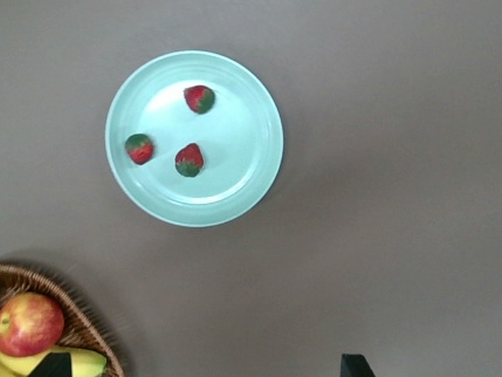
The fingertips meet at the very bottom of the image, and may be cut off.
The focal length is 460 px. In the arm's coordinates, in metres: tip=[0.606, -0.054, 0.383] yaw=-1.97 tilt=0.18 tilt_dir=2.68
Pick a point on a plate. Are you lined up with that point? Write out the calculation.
Plate: pixel (239, 139)
Where the gripper would land: (231, 158)
Offset right in the picture ≈ 0.010 m
Offset up in the picture ≈ 0.022 m
Picture right, in the arm's axes = (cos(yaw), sin(yaw)) = (cos(-1.97), sin(-1.97)) = (-0.389, -0.921)
Picture up, in the arm's axes = (-sin(yaw), cos(yaw)) = (0.921, -0.389)
Move = offset right × picture right + offset up × picture up = 0.010 × (-0.389, -0.921) + 0.022 × (0.921, -0.389) = (0.016, -0.018) m
New position = tip + move = (0.606, -0.054) + (0.016, -0.018) = (0.622, -0.072) m
Distance to move = √(0.016² + (-0.018)²) = 0.024 m
Lined up (within 0.02 m)? 0.024 ≥ 0.02, so no
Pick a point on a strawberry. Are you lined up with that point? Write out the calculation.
Strawberry: pixel (190, 160)
Where the gripper would land: (231, 158)
Offset right in the picture ≈ -0.045 m
Offset up in the picture ≈ 0.003 m
Picture right, in the arm's axes = (cos(yaw), sin(yaw)) = (cos(-1.97), sin(-1.97)) = (-0.389, -0.921)
Picture up, in the arm's axes = (-sin(yaw), cos(yaw)) = (0.921, -0.389)
Move = offset right × picture right + offset up × picture up = -0.045 × (-0.389, -0.921) + 0.003 × (0.921, -0.389) = (0.020, 0.040) m
New position = tip + move = (0.606, -0.054) + (0.020, 0.040) = (0.626, -0.014) m
Distance to move = √(0.020² + 0.040²) = 0.045 m
Lined up (within 0.02 m)? 0.045 ≥ 0.02, so no
